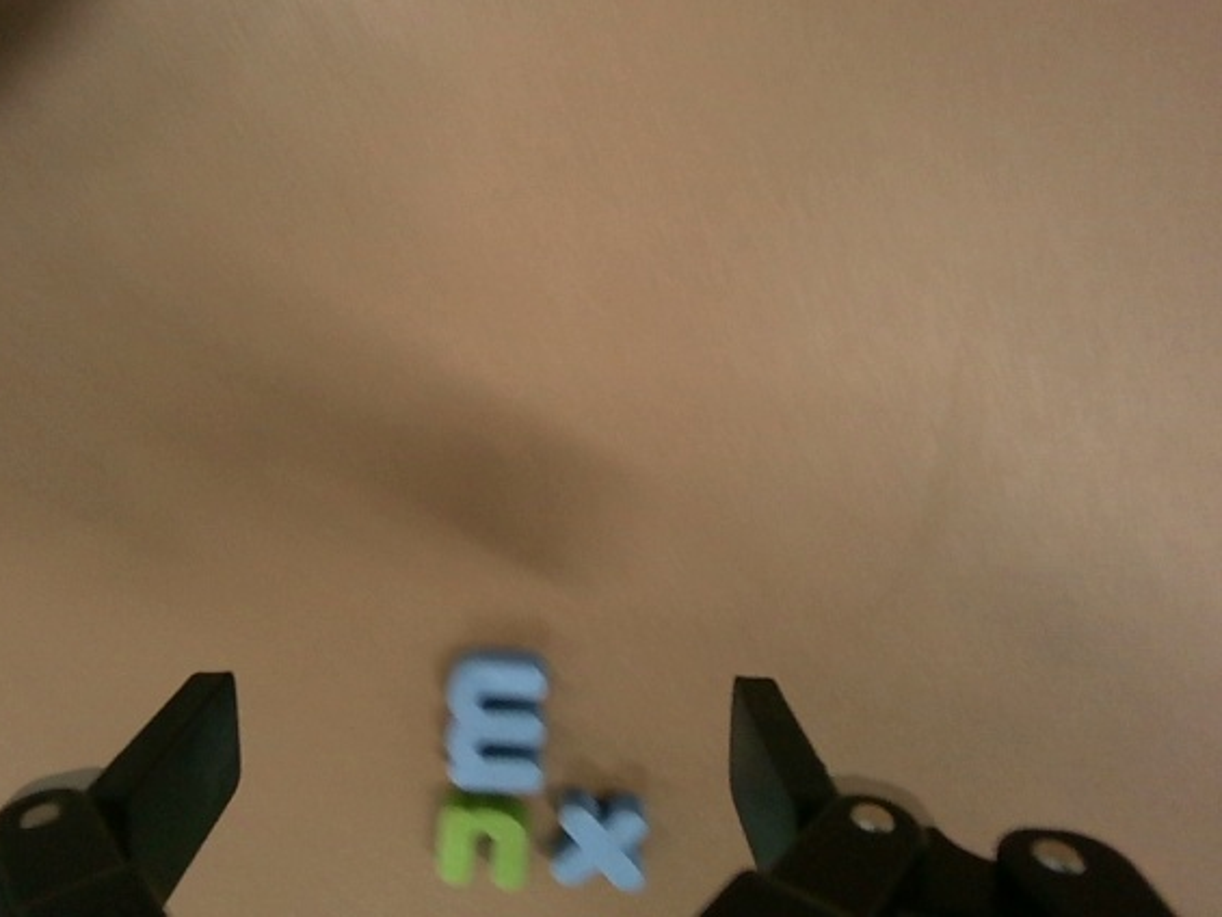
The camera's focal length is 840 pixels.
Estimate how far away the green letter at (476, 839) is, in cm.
22.4
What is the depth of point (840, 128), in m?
0.183
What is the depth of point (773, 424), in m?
0.200
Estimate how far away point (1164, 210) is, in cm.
18.5
